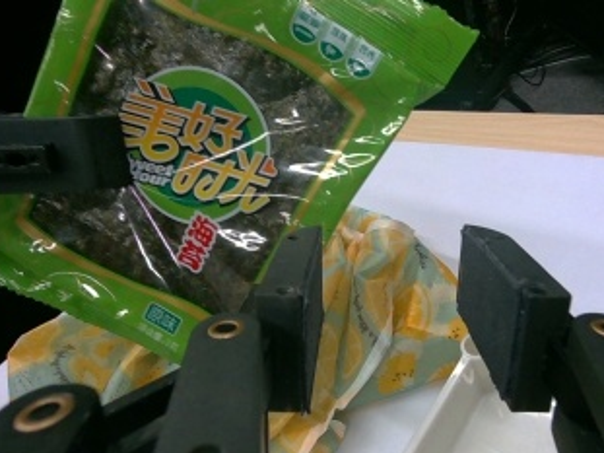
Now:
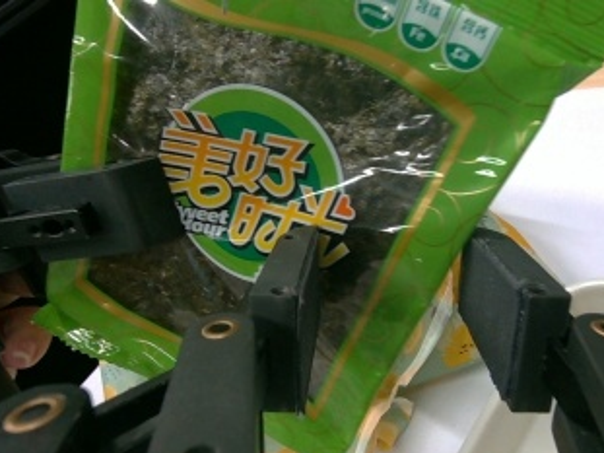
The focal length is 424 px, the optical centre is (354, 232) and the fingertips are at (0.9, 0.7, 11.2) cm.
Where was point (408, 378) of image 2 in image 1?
[347, 401]
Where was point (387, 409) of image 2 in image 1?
[324, 431]
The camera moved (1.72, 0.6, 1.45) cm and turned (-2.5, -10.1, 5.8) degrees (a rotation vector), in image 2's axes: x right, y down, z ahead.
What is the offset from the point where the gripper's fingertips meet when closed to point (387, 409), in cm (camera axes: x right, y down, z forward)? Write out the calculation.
In image 1: (324, 431)
Lens distortion: small
With the camera's turn undone = (324, 431) rotated by (2.5, 10.1, -5.8) degrees = (418, 408)
Parallax in x = 418 - 387 = 31 px
Pixels from centre = 418 - 354 = 64 px
Depth = (focal length * move right - pixels from centre * move ahead) / parallax = (424 * 1.72 - 64 * 1.45) / 31 = (729.28 - 92.8) / 31 = 636.48 / 31 = 20.5 cm
Right of the camera = (x - centre x) * depth / focal length = (387 - 354) * 20.5 / 424 = 1.6 cm
Down from the camera = (y - centre y) * depth / focal length = (409 - 232) * 20.5 / 424 = 8.6 cm
Offset = (right, down, depth) - fingertips = (1.6, 8.6, 20.5) - (0.9, 0.7, 11.2) = (0.7, 7.9, 9.3) cm
Would the fingertips close on that exact spot? no
